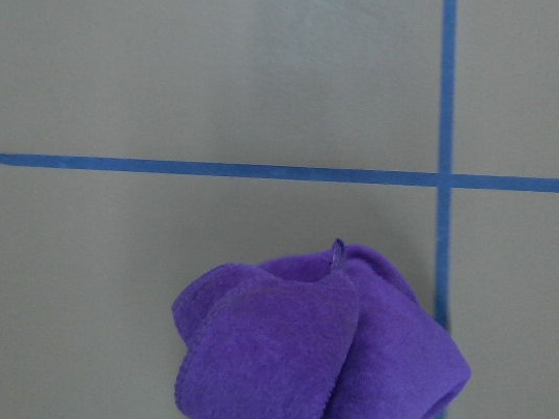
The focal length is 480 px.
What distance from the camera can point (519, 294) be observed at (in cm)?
34.6

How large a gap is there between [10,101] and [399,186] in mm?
304

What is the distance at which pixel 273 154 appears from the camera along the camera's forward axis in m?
0.356

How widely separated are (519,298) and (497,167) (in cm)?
9.4

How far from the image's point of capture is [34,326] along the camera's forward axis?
0.364m

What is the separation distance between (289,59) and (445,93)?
117mm

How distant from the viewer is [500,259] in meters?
0.347

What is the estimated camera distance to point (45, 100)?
364mm

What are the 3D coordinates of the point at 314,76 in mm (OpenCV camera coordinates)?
(26, -99, 354)

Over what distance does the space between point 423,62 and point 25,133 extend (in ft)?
1.005

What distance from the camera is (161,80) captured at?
36.0cm

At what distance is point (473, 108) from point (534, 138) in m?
0.048

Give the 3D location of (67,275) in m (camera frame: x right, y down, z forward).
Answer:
(-0.161, 0.050, 0.362)

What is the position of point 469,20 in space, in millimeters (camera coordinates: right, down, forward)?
(139, -139, 350)

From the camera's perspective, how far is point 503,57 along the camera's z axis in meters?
0.348

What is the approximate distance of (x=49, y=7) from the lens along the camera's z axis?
364 mm

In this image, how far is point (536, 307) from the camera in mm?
346

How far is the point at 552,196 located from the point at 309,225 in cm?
17.4
